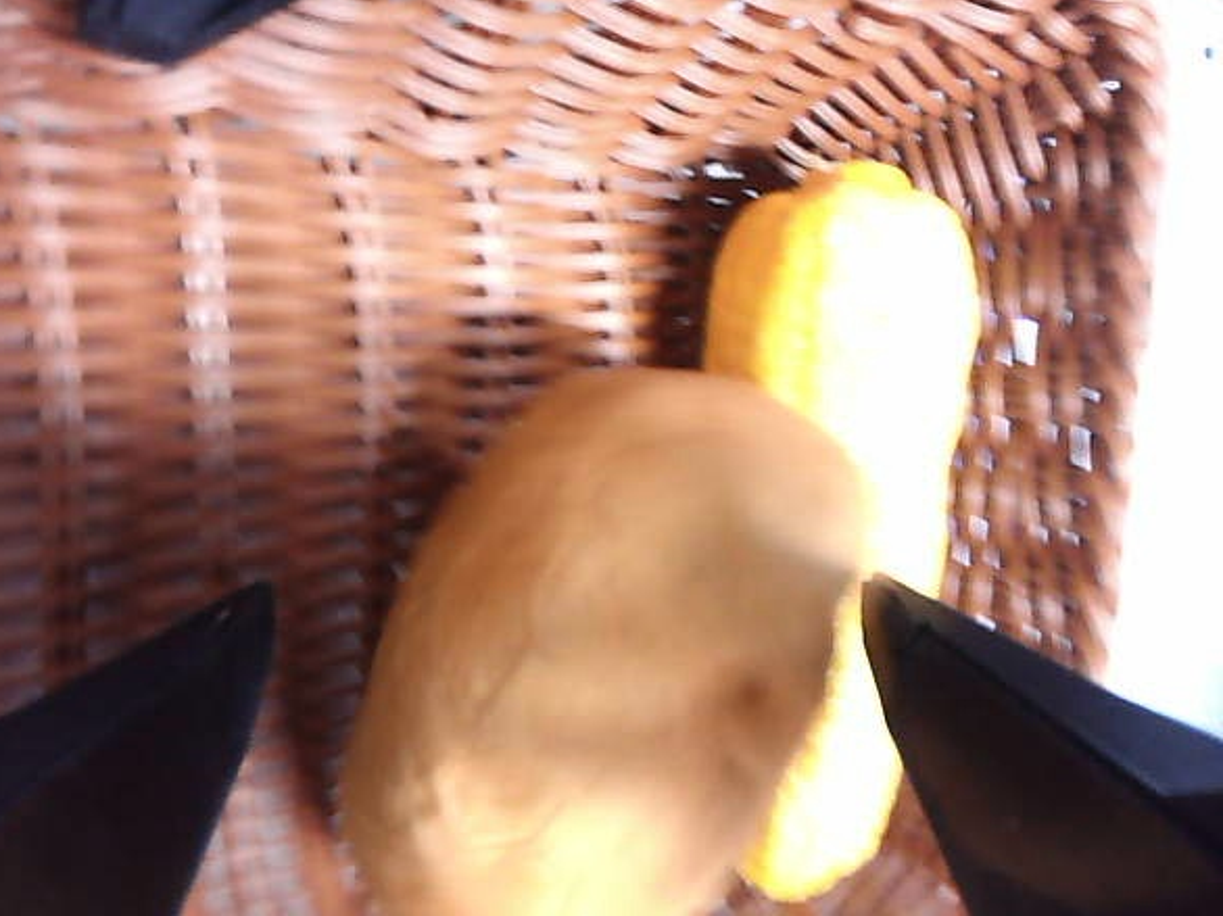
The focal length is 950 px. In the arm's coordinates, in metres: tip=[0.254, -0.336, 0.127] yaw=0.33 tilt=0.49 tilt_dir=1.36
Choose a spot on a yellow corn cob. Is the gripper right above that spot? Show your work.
Yellow corn cob: at (844, 309)
Going straight down, the gripper lands at: (570, 608)
Error right in the picture ≈ 0.060 m
Error up in the picture ≈ 0.048 m
Picture right, in the arm's axes = (cos(yaw), sin(yaw)) = (cos(0.33), sin(0.33)) = (0.946, 0.324)
Picture up, in the arm's axes = (-sin(yaw), cos(yaw)) = (-0.324, 0.946)
Move = error right · picture right + error up · picture up = 0.060 · (0.946, 0.324) + 0.048 · (-0.324, 0.946) = (0.041, 0.065) m
New position = tip + move = (0.254, -0.336) + (0.041, 0.065) = (0.295, -0.271) m
Distance to move = √(0.041² + 0.065²) = 0.077 m
Lined up (within 0.02 m)? 0.077 ≥ 0.02, so no
